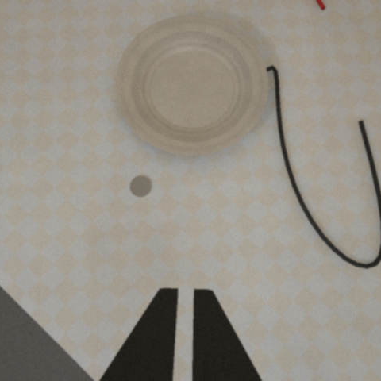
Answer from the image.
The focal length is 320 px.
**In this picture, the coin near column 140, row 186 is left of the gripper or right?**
For the coin near column 140, row 186, it's left.

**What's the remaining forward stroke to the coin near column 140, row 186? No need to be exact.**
8 in more.

